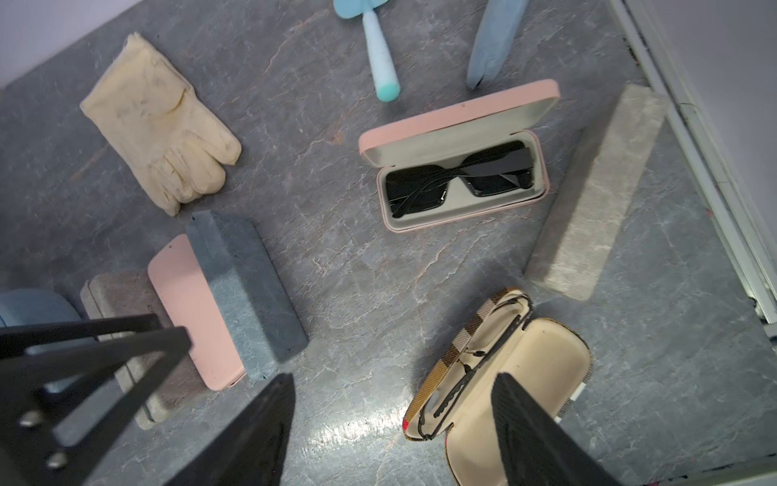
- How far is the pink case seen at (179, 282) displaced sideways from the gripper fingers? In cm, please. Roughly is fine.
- 24 cm to the left.
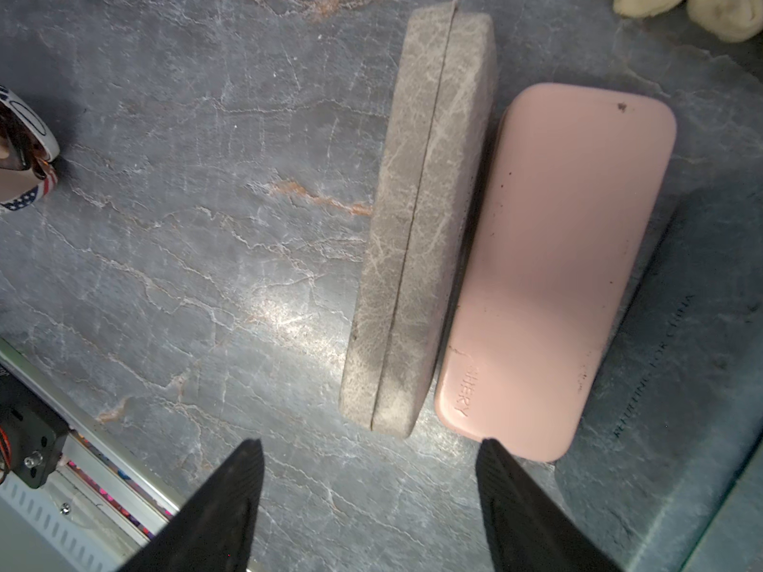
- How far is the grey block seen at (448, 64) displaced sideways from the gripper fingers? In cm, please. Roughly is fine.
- 3 cm to the right.
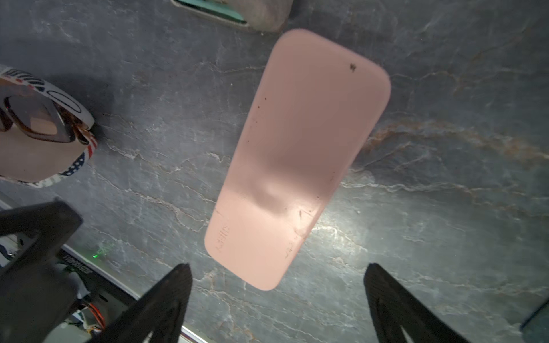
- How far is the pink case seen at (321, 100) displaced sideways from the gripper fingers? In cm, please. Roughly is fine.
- 2 cm to the right.
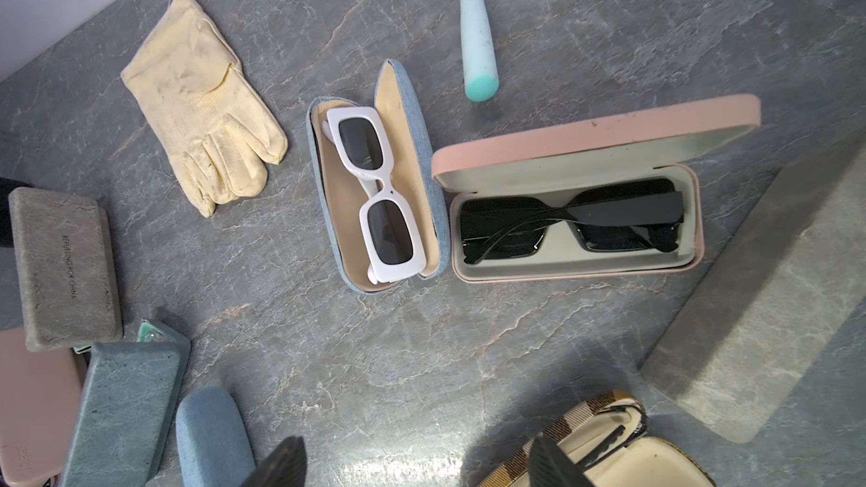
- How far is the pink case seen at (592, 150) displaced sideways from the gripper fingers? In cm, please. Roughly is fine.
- 9 cm to the right.
